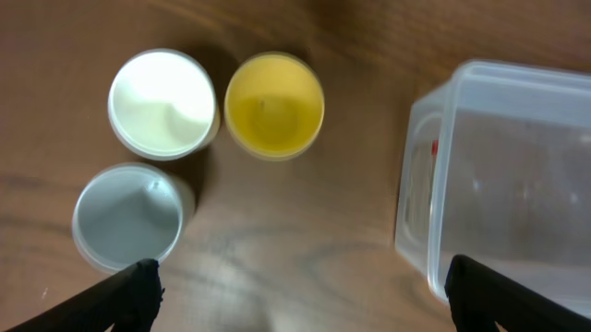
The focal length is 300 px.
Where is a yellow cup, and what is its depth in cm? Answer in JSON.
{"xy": [273, 110], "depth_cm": 30.6}
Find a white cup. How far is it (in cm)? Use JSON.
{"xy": [162, 105], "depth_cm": 28.9}
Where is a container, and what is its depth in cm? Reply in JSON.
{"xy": [508, 206], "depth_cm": 33.4}
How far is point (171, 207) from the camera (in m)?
0.301
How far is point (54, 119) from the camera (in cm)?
29.1
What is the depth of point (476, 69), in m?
0.232
